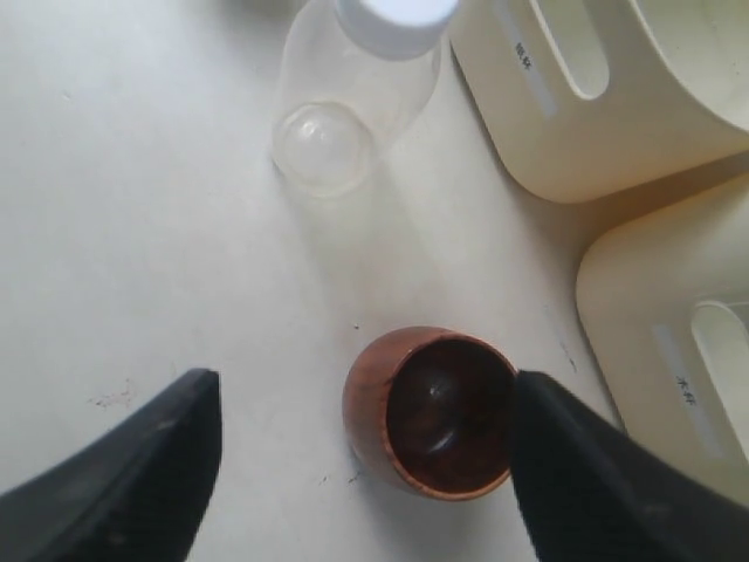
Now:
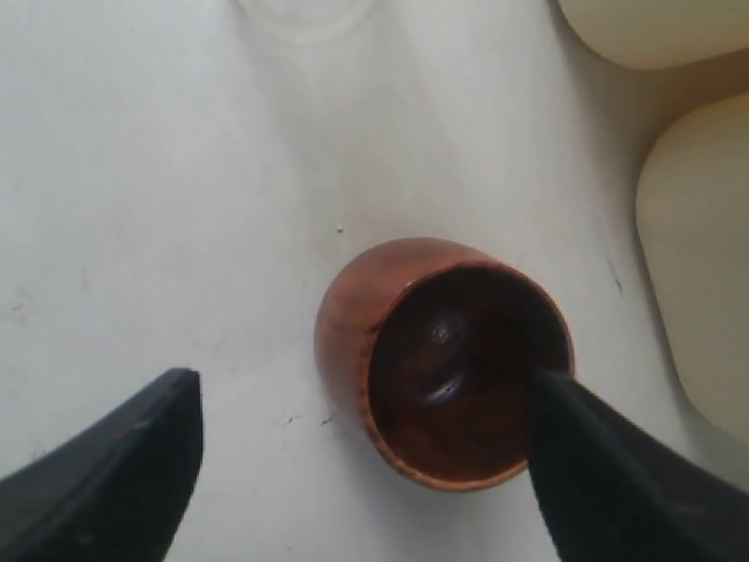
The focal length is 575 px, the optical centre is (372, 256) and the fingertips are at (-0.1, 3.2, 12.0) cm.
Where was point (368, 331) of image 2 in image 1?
[384, 384]
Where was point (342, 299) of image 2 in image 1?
[363, 369]
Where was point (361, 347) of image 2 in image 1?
[379, 395]
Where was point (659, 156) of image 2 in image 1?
[588, 262]
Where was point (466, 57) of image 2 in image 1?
[441, 202]
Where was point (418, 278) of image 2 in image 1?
[415, 346]
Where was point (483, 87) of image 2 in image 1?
[455, 221]
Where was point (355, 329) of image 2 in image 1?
[374, 386]
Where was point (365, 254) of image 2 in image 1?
[376, 340]
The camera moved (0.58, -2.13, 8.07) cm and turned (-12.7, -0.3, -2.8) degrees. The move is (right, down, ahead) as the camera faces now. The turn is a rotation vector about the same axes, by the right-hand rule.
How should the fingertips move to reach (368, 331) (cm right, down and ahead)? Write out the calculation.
Same point in image 1: (384, 384)
Lens distortion: small
With the camera's turn undone = (384, 384) rotated by (12.7, 0.3, 2.8) degrees = (384, 255)
Disparity in y = 255 - 331 = -76 px
Pixels from centre = 255 - 256 = -1 px
Depth = (focal length × move down - pixels from centre × move ahead) / disparity = (575 × (-2.13) - (-1) × 8.07) / (-76) = (-1224.75 - (-8.07)) / (-76) = -1216.68 / (-76) = 16.0 cm
Right of the camera = (x - centre x) × depth / focal length = (368 - 372) × 16.0 / 575 = -0.1 cm
Down from the camera = (y - centre y) × depth / focal length = (331 - 256) × 16.0 / 575 = 2.1 cm
From the fingertips = (right, down, depth) - fingertips = (-0.1, 2.1, 16.0) - (-0.1, 3.2, 12.0) = (0.0, -1.1, 4.0) cm
Between the fingers? no
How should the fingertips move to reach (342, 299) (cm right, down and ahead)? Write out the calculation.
Same point in image 1: (363, 369)
Lens distortion: small
With the camera's turn undone = (363, 369) rotated by (12.7, 0.3, 2.8) degrees = (364, 240)
Disparity in y = 240 - 299 = -59 px
Pixels from centre = 240 - 256 = -16 px
Depth = (focal length × move down - pixels from centre × move ahead) / disparity = (575 × (-2.13) - (-16) × 8.07) / (-59) = (-1224.75 - (-129.12)) / (-59) = -1095.63 / (-59) = 18.6 cm
Right of the camera = (x - centre x) × depth / focal length = (342 - 372) × 18.6 / 575 = -1.0 cm
Down from the camera = (y - centre y) × depth / focal length = (299 - 256) × 18.6 / 575 = 1.4 cm
From the fingertips = (right, down, depth) - fingertips = (-1.0, 1.4, 18.6) - (-0.1, 3.2, 12.0) = (-0.9, -1.8, 6.6) cm
Between the fingers? no
